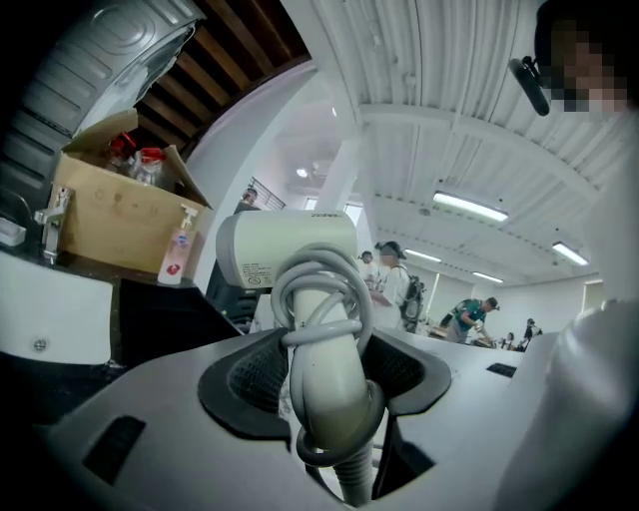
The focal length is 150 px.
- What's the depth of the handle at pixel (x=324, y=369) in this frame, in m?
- 0.06m
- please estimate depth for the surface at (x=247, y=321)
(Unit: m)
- 1.12m
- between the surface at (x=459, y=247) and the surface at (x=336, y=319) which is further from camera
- the surface at (x=459, y=247)
